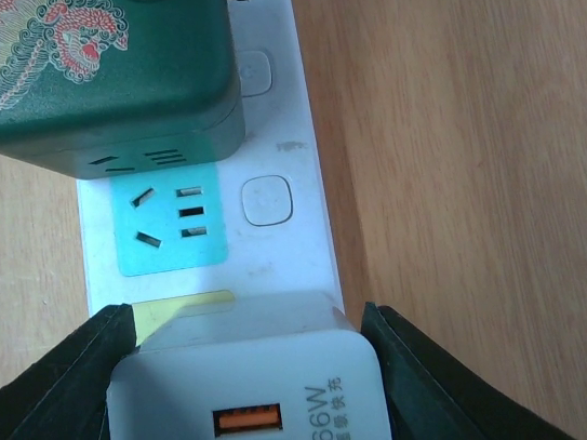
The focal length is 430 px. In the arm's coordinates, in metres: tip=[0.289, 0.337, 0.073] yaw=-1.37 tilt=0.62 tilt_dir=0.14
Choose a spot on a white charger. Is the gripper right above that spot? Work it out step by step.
White charger: at (248, 392)
Spot straight below the gripper: (247, 328)
Error right in the image ≈ -0.001 m
Error up in the image ≈ -0.009 m
Image right, in the arm's axes = (cos(yaw), sin(yaw)) = (cos(-1.37), sin(-1.37)) = (0.199, -0.980)
Image up, in the arm's axes = (-sin(yaw), cos(yaw)) = (0.980, 0.199)
Move = error right × image right + error up × image up = -0.001 × (0.199, -0.980) + (-0.009) × (0.980, 0.199) = (-0.009, -0.001) m
New position = tip + move = (0.289, 0.337) + (-0.009, -0.001) = (0.280, 0.336) m
Length of the move = √((-0.009)² + (-0.001)²) = 0.009 m
Lined up (within 0.02 m)? 0.009 < 0.02, so yes
